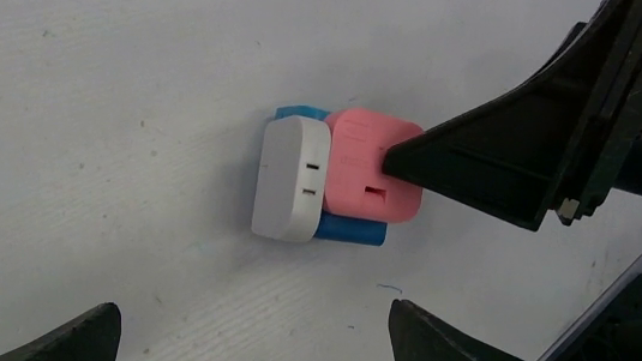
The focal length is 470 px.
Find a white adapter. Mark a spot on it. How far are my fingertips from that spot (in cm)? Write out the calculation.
Where the fingertips would meet: pixel (255, 309), depth ≈ 14.8 cm
White adapter: pixel (295, 140), depth ≈ 23.4 cm
Forward = object depth - fingertip depth = 23.4 - 14.8 = 8.6 cm
Right of the fingertips ≈ 1.5 cm
Down from the fingertips ≈ -7.0 cm
Total distance = sqrt(forward^2 + right^2 + down^2) = sqrt(8.6^2 + 1.5^2 + (-7.0)^2) = 11.2 cm
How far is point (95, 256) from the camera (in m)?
0.260
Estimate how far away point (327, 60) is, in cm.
34.5
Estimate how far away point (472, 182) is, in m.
0.230
